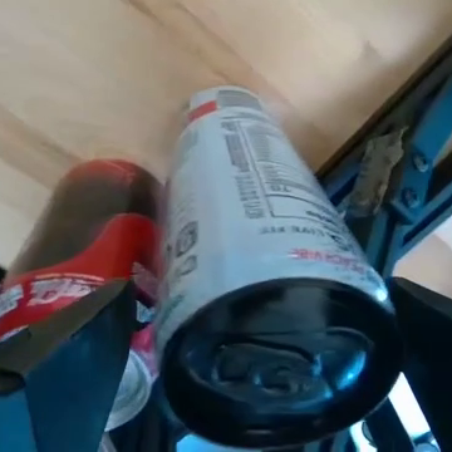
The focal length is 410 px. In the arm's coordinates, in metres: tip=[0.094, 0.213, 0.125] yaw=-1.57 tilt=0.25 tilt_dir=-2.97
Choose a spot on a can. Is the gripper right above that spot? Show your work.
Can: at (278, 339)
Spot straight below the gripper: (268, 294)
Offset right in the picture ≈ -0.001 m
Offset up in the picture ≈ 0.009 m (as if seen from straight overhead; perspective puts the point's pixel below the landing spot)
Picture right, in the arm's axes = (cos(yaw), sin(yaw)) = (cos(-1.57), sin(-1.57)) = (0.001, -1.000)
Picture up, in the arm's axes = (-sin(yaw), cos(yaw)) = (1.000, 0.001)
Move = offset right · picture right + offset up · picture up = -0.001 · (0.001, -1.000) + 0.009 · (1.000, 0.001) = (0.009, 0.001) m
Target = tip + move = (0.094, 0.213) + (0.009, 0.001) = (0.103, 0.214) m
Length of the move = √(0.009² + 0.001²) = 0.009 m
Lined up (within 0.02 m)? 0.009 < 0.02, so yes
